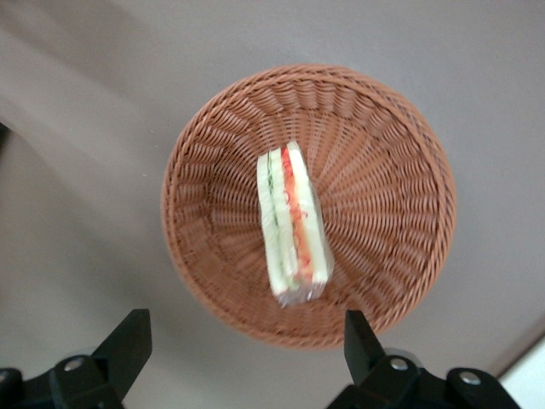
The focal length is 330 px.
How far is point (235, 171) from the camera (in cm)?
37.0
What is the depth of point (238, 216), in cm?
38.0
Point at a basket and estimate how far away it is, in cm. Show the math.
Location: (379, 170)
Edges: (169, 250), (446, 161)
Size in pixels = sqrt((446 - 169)**2 + (250 - 161)**2) = 291 px
True size ~ 28.9 cm
Distance from the camera = focal length * true size / size in pixels = 330 * 28.9 / 291 = 32.8 cm
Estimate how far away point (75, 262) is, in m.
0.435
